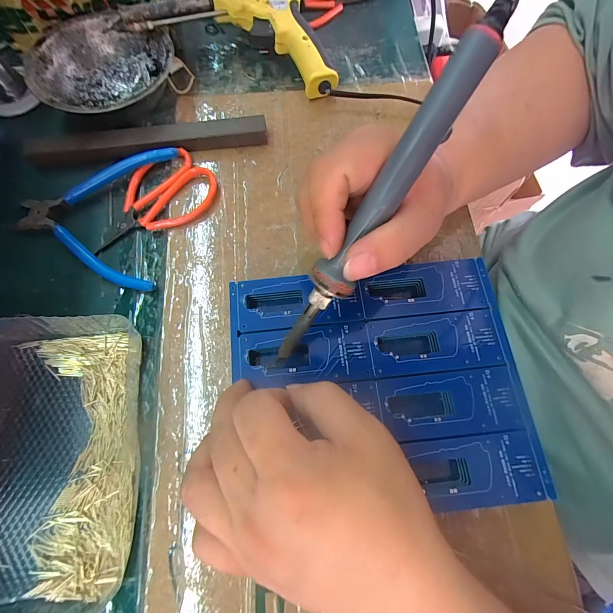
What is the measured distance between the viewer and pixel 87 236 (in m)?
0.278

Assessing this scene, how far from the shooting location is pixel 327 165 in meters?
0.158

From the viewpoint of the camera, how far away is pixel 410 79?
33.5cm

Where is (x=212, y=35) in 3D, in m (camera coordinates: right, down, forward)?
(-0.104, -0.299, 0.357)

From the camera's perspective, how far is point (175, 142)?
292 millimetres

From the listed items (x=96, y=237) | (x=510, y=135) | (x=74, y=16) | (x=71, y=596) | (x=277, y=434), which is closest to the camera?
(x=277, y=434)

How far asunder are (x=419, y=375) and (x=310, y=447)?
0.354 feet

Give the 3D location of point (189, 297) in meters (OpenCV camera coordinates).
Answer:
(-0.093, -0.007, 0.257)

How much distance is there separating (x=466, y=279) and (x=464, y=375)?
71mm

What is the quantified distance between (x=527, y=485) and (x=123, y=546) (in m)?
0.251

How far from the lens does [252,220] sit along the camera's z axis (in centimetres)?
27.9

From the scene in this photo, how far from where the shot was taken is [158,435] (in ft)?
0.744

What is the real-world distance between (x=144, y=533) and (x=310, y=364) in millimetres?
151

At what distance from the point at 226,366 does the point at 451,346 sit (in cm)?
16.2

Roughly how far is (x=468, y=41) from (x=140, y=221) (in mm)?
256

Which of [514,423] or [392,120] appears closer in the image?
[514,423]

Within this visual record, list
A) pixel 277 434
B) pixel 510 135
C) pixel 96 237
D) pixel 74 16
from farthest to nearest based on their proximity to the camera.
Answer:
pixel 74 16 → pixel 96 237 → pixel 510 135 → pixel 277 434

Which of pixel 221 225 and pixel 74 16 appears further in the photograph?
pixel 74 16

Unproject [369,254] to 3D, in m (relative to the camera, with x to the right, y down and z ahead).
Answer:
(0.032, -0.027, 0.165)

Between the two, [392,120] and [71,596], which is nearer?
[71,596]

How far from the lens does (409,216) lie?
173 millimetres

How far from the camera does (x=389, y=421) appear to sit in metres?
0.210

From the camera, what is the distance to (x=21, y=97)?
32.1 centimetres
